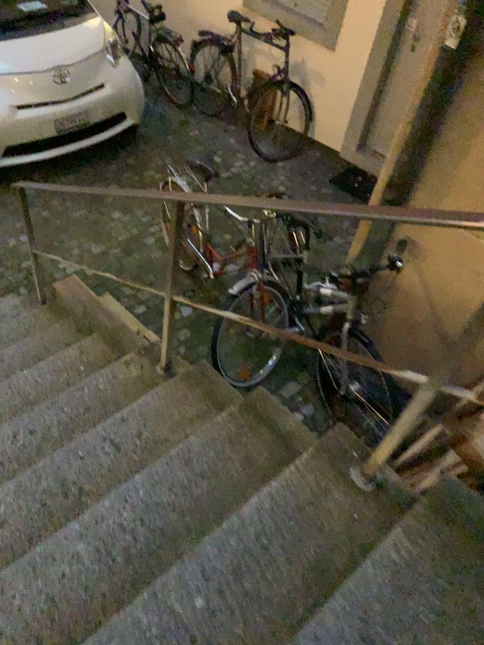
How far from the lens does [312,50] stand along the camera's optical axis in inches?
184

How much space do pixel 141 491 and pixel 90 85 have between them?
12.2ft

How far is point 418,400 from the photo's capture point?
1272 mm

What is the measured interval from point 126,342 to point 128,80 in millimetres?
2939

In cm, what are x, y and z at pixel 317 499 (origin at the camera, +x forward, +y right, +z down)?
(147, 21, 51)

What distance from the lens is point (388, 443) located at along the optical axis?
1378 millimetres

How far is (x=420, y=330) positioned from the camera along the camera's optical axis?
2.88m

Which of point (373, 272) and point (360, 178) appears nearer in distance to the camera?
point (373, 272)

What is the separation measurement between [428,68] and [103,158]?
10.5ft

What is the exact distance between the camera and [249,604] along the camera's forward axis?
1272 millimetres

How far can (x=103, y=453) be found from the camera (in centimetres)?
185

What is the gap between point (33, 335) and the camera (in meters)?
2.89

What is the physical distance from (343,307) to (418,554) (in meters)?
1.98

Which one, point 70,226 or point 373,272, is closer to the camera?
point 373,272

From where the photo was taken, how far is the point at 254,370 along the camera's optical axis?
3.15 meters

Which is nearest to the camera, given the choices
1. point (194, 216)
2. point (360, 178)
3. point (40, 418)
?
point (40, 418)

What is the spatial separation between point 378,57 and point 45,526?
4242mm

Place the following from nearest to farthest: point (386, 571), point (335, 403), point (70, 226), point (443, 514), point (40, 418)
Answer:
point (386, 571) < point (443, 514) < point (40, 418) < point (335, 403) < point (70, 226)

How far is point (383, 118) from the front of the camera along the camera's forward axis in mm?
4598

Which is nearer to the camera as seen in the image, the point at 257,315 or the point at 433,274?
the point at 433,274

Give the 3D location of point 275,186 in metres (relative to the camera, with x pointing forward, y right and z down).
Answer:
(4.76, 0.30, -1.16)

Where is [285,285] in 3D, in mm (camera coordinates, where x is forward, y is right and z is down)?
(3369, 278, -197)

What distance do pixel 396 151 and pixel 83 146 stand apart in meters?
2.92
